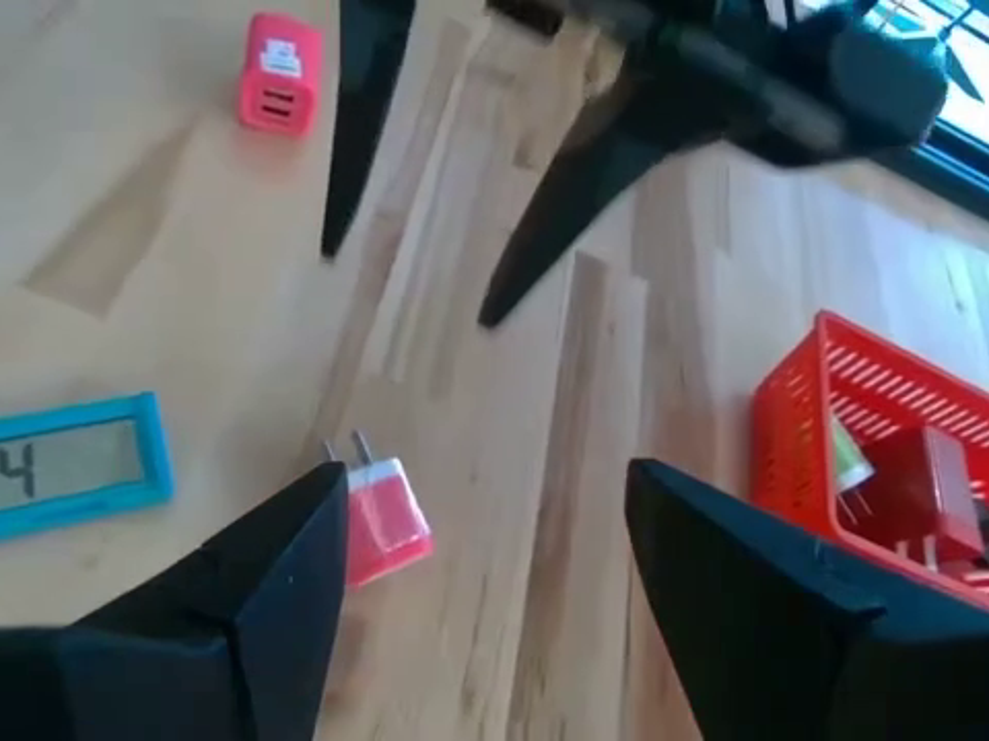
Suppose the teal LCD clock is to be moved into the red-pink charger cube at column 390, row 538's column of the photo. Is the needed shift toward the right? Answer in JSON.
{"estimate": "yes"}

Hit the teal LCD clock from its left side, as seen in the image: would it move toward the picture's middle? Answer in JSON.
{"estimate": "yes"}

